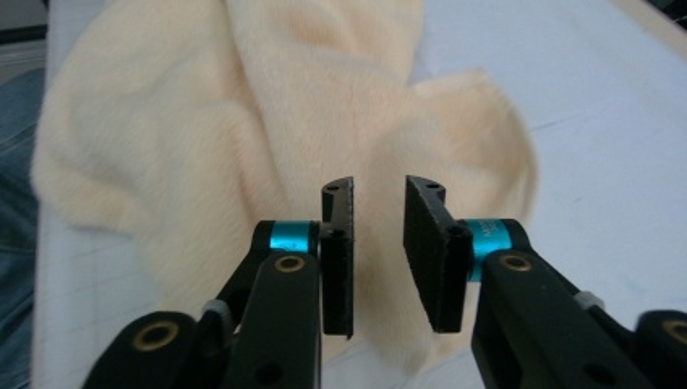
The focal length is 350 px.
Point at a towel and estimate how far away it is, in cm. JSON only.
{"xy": [232, 136], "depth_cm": 17.2}
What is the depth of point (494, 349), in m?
0.07
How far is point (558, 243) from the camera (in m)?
0.21
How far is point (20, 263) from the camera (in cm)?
27.0
